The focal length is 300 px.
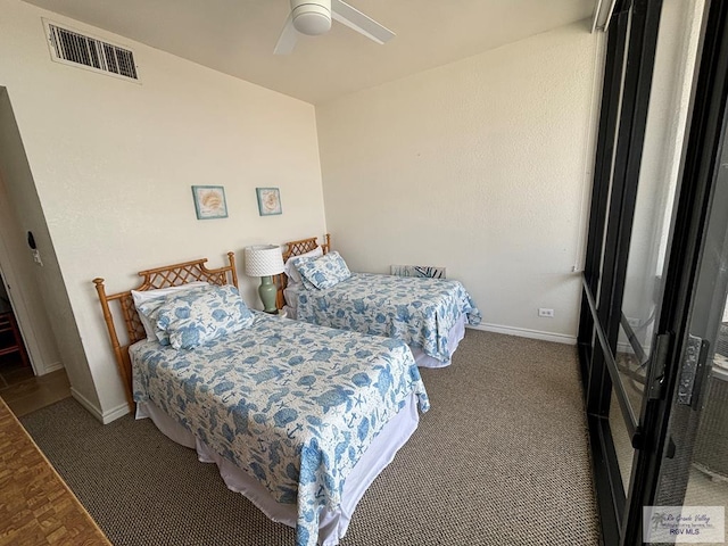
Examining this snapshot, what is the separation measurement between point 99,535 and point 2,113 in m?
2.53

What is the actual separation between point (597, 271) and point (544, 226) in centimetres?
60

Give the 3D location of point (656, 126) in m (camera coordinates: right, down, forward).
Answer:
(1.19, -0.60, 1.23)

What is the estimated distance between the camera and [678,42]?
1.05 meters

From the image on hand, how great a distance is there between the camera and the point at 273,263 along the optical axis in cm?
285

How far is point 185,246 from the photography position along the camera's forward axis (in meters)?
2.62

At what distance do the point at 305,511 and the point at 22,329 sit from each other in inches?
136

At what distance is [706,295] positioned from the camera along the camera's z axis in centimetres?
71

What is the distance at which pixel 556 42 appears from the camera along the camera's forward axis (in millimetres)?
2498

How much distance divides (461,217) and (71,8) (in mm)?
3303

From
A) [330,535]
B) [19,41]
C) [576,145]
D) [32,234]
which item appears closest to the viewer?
[330,535]

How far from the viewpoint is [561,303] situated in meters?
2.90

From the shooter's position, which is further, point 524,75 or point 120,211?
point 524,75

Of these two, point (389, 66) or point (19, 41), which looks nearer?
point (19, 41)

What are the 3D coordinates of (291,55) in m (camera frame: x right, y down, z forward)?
(-0.60, -1.82, 2.52)

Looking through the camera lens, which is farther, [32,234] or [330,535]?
[32,234]

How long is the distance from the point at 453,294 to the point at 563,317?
109cm

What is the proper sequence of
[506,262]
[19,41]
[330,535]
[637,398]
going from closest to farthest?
[637,398] → [330,535] → [19,41] → [506,262]

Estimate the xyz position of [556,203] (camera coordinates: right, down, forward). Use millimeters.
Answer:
(1755, -637, 2740)

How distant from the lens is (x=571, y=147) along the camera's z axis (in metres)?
2.61

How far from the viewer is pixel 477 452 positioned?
5.93 ft

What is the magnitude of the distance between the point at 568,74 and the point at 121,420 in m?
4.48

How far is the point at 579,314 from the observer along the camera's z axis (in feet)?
9.30
